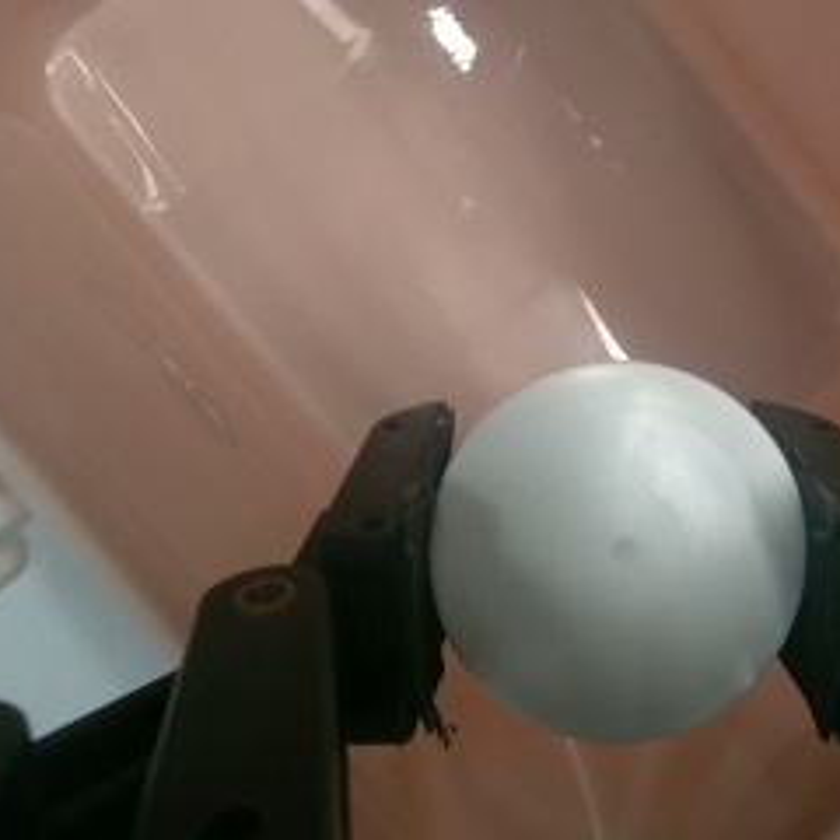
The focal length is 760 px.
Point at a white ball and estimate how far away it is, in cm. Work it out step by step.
Pixel: (621, 516)
Opposite edges: (617, 365), (617, 740)
Size in the image = 740 − 365 = 375 px
Physical size ≈ 4.1 cm
Distance from the camera = focal length × physical size ÷ size in the image = 760 × 4.1 ÷ 375 = 8.3 cm
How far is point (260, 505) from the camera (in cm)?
20.7
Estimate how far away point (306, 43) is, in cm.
20.4
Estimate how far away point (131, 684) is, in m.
0.206
